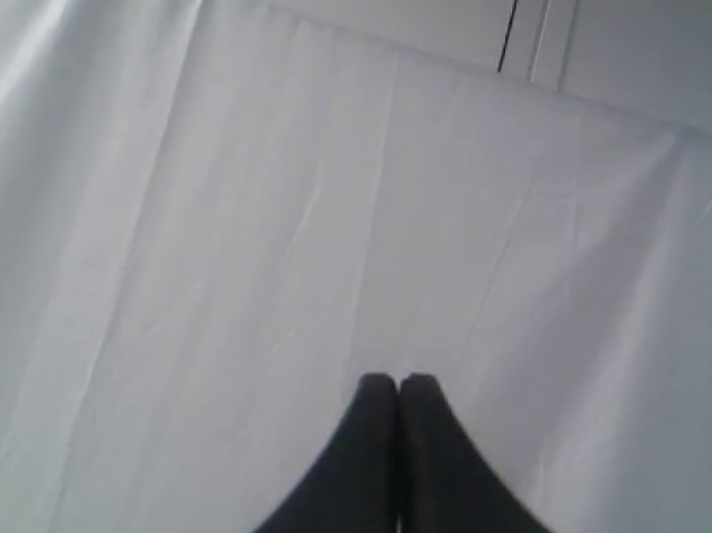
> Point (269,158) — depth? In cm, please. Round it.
69 centimetres
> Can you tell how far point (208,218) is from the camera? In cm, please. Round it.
68 centimetres
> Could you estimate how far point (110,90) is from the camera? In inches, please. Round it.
28 inches
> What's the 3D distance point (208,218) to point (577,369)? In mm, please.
376 millimetres
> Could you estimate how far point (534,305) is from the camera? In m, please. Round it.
0.64 metres
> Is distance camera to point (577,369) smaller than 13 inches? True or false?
false
